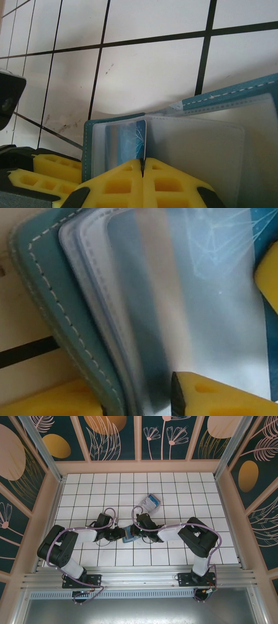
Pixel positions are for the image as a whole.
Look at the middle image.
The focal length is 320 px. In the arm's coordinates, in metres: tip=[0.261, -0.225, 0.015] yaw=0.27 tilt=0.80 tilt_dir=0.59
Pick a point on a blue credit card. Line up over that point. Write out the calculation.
Blue credit card: at (231, 235)
Spot straight below the gripper: (145, 386)
Error right in the picture ≈ 0.024 m
Error up in the picture ≈ 0.043 m
Picture right, in the arm's axes = (cos(yaw), sin(yaw)) = (cos(0.27), sin(0.27)) = (0.964, 0.267)
Picture up, in the arm's axes = (-sin(yaw), cos(yaw)) = (-0.267, 0.964)
Move = error right × picture right + error up × picture up = 0.024 × (0.964, 0.267) + 0.043 × (-0.267, 0.964) = (0.012, 0.048) m
New position = tip + move = (0.261, -0.225) + (0.012, 0.048) = (0.273, -0.177) m
Distance to move = √(0.012² + 0.048²) = 0.049 m
Already lined up (within 0.02 m)? 0.049 ≥ 0.02, so no
